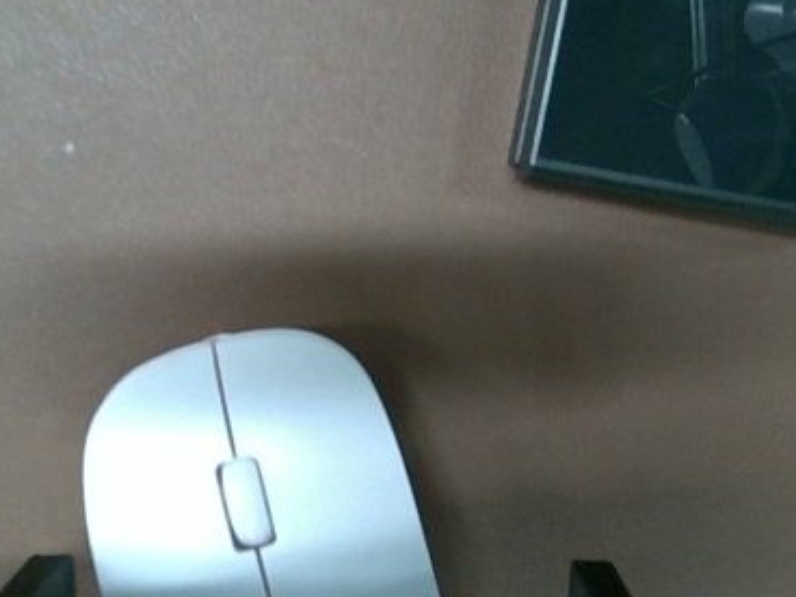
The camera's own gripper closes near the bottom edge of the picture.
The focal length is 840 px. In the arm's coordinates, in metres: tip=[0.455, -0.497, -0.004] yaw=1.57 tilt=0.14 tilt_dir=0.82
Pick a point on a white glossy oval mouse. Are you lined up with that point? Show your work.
White glossy oval mouse: at (267, 552)
Going straight down, the gripper lands at: (324, 579)
Offset right in the picture: about -0.010 m
Offset up in the picture: about 0.015 m
Picture right, in the arm's axes = (cos(yaw), sin(yaw)) = (cos(1.57), sin(1.57)) = (0.001, 1.000)
Picture up, in the arm's axes = (-sin(yaw), cos(yaw)) = (-1.000, 0.001)
Move = offset right * picture right + offset up * picture up = -0.010 * (0.001, 1.000) + 0.015 * (-1.000, 0.001) = (-0.015, -0.010) m
New position = tip + move = (0.455, -0.497) + (-0.015, -0.010) = (0.440, -0.507) m
Length of the move = sqrt((-0.015)^2 + (-0.010)^2) = 0.018 m
Lined up (within 0.02 m)? 0.018 < 0.02, so yes
